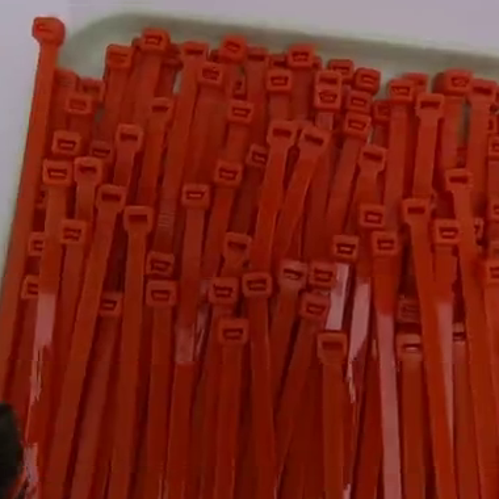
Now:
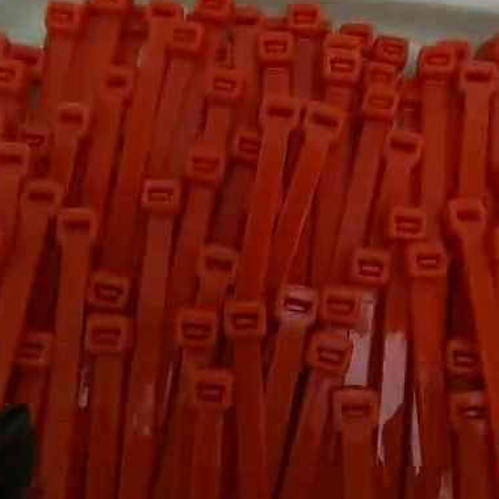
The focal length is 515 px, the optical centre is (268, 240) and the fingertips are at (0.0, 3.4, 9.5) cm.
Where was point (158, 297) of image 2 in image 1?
[195, 267]
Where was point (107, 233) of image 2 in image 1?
[157, 221]
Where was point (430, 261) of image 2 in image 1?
[387, 244]
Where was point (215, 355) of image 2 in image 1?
[236, 307]
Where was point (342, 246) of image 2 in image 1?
[326, 229]
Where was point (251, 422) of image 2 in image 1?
[260, 355]
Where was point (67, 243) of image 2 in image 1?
[131, 231]
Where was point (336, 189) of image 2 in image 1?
[323, 188]
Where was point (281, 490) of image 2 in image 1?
[281, 397]
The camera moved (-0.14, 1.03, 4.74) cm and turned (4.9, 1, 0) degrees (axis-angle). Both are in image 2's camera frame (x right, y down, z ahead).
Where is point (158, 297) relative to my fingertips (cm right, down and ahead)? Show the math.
Same point in image 1: (195, 267)
Lens distortion: small
Without the rotation = (195, 267) rotated by (-4.9, -1, 0) degrees = (185, 312)
Disparity in x = 185 − 158 = 27 px
Pixels from centre = 185 − 268 = -83 px
Depth = (focal length × move right − pixels from centre × move ahead) / disparity = (515 × (-0.14) − (-83) × 4.74) / 27 = (-72.1 − (-393.42)) / 27 = 321.32 / 27 = 11.9 cm
Right of the camera = (x − centre x) × depth / focal length = (158 − 268) × 11.9 / 515 = -2.5 cm
Down from the camera = (y − centre y) × depth / focal length = (297 − 240) × 11.9 / 515 = 1.3 cm
Offset = (right, down, depth) − fingertips = (-2.5, 1.3, 11.9) − (0.0, 3.4, 9.5) = (-2.5, -2.1, 2.4) cm
Is that point where the fingertips would close? no
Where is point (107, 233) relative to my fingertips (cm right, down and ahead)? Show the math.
Same point in image 1: (157, 221)
Lens distortion: small
Without the rotation = (157, 221) rotated by (-4.9, -1, 0) degrees = (147, 265)
Disparity in x = 147 − 107 = 40 px
Pixels from centre = 147 − 268 = -121 px
Depth = (focal length × move right − pixels from centre × move ahead) / disparity = (515 × (-0.14) − (-121) × 4.74) / 40 = (-72.1 − (-573.54)) / 40 = 501.44 / 40 = 12.5 cm
Right of the camera = (x − centre x) × depth / focal length = (107 − 268) × 12.5 / 515 = -3.9 cm
Down from the camera = (y − centre y) × depth / focal length = (233 − 240) × 12.5 / 515 = -0.2 cm
Offset = (right, down, depth) − fingertips = (-3.9, -0.2, 12.5) − (0.0, 3.4, 9.5) = (-3.9, -3.6, 3.0) cm
Is that point where the fingertips would close? no
